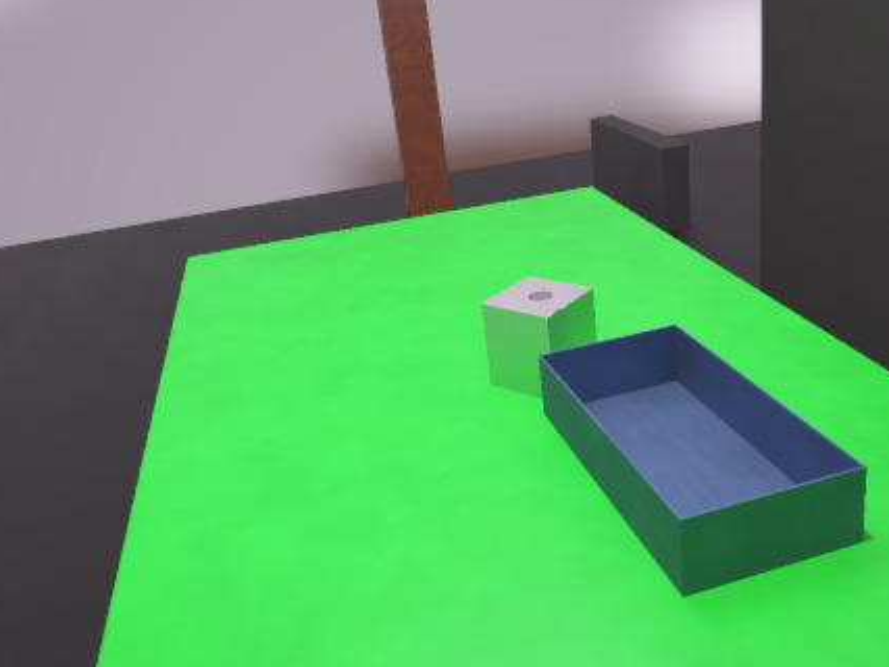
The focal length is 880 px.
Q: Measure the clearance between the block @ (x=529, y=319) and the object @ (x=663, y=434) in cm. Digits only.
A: 1.3
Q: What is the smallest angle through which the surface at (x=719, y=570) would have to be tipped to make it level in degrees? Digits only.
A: 90
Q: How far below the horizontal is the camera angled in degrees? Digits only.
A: 24
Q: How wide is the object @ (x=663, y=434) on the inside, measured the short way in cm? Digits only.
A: 10.7
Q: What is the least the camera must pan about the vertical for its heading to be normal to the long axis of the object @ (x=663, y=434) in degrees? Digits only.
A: 76
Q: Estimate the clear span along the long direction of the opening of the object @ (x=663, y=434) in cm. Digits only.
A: 21.3
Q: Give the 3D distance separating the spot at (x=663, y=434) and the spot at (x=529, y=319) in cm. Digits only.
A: 12.9
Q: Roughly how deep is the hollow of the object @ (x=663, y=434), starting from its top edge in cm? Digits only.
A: 4.7
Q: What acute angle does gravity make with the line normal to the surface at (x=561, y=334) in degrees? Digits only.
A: 90
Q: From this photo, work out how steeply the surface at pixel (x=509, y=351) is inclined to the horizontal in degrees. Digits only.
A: 90
